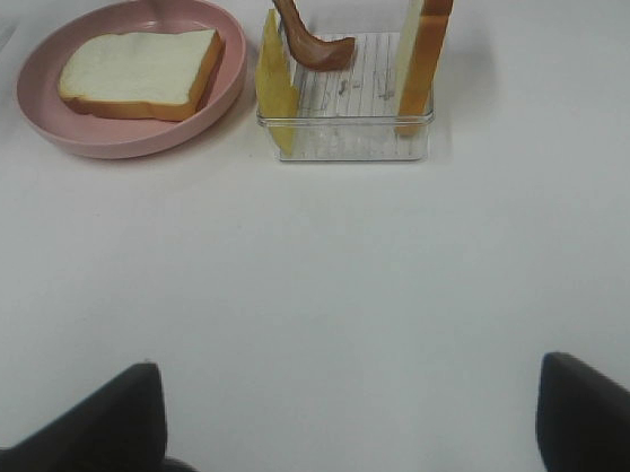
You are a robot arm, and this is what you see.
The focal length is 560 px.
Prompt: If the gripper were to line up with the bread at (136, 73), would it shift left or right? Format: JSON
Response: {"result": "left"}

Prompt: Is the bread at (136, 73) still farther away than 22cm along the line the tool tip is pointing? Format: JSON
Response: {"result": true}

